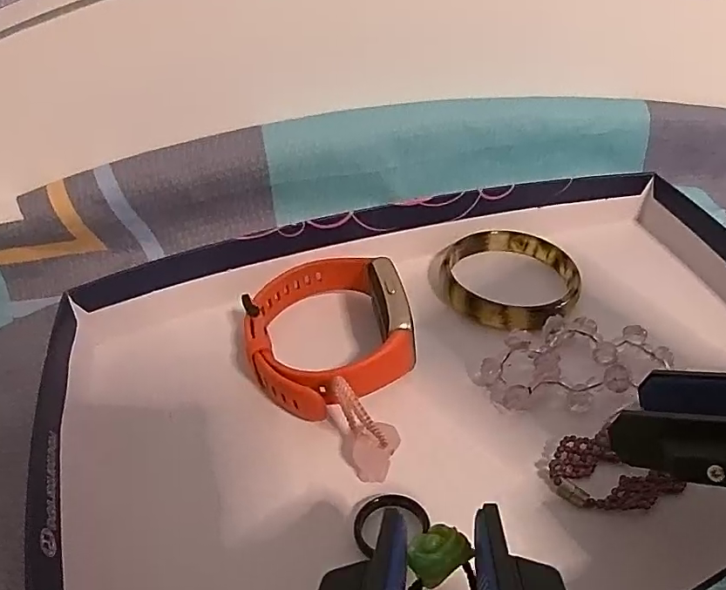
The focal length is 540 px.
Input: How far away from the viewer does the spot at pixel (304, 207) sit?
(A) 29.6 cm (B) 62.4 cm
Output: A
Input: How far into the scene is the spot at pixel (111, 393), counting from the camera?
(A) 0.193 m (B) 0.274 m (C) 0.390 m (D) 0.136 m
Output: A
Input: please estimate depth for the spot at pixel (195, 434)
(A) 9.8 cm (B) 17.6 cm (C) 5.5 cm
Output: B
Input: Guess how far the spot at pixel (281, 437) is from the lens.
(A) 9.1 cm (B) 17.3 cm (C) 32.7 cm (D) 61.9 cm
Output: B
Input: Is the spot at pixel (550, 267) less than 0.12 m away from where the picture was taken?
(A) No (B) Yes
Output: A
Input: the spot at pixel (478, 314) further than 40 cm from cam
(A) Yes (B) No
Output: B
